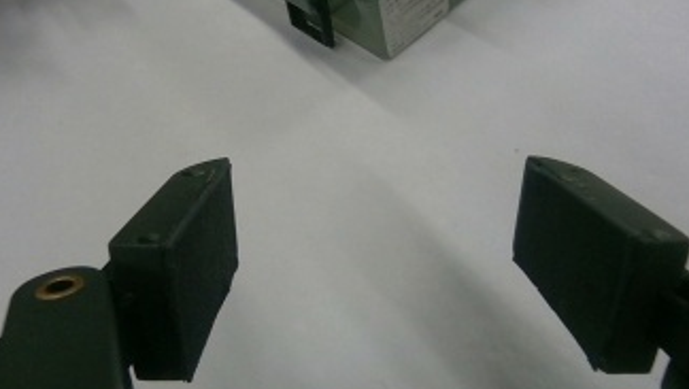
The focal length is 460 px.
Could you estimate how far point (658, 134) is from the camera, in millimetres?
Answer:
Roughly 147 mm.
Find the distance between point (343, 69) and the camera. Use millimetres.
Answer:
Roughly 197 mm.
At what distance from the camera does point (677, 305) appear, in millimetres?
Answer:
Roughly 70 mm.
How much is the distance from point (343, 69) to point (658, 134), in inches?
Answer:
Roughly 4.6 in.
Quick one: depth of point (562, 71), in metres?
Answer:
Roughly 0.170 m.
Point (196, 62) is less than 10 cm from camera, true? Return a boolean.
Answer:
False
